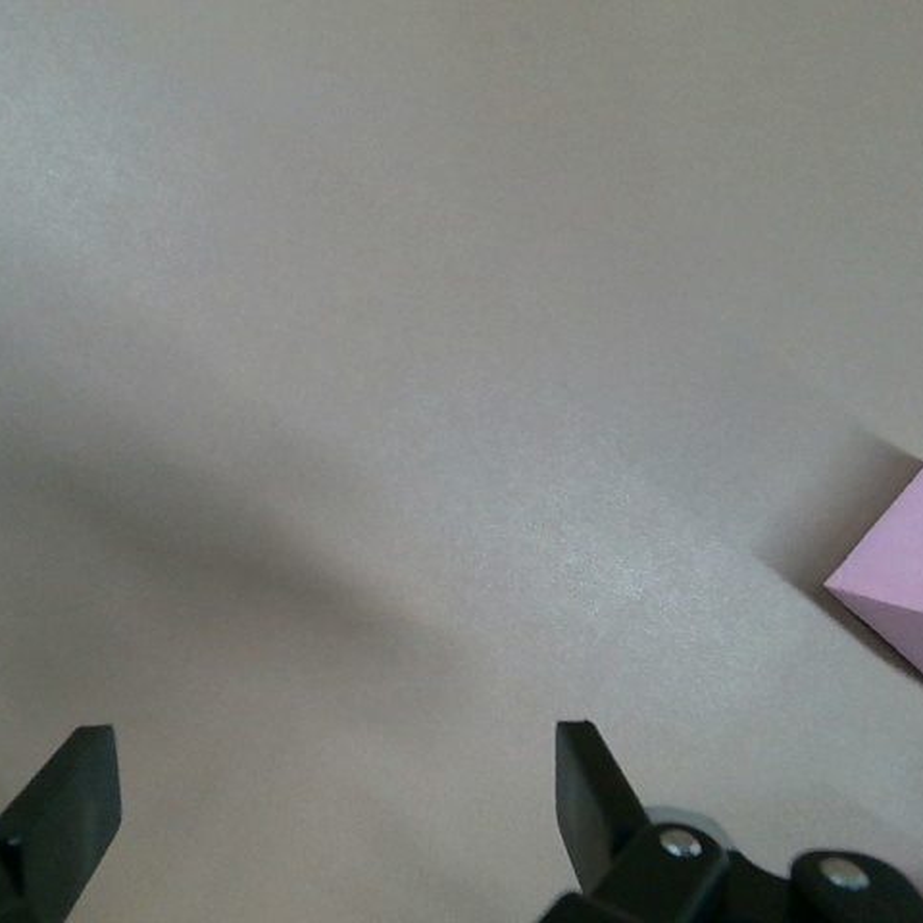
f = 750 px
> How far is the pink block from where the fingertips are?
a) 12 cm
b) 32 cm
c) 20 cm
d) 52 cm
c
